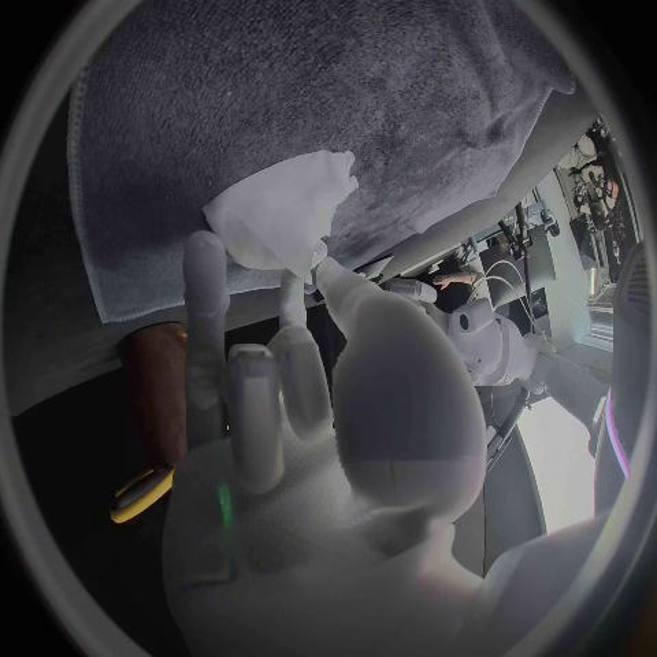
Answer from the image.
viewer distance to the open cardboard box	open cardboard box not visible
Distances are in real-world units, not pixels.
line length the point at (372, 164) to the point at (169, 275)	13.9 centimeters
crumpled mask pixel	(281, 205)
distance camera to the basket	no basket in view
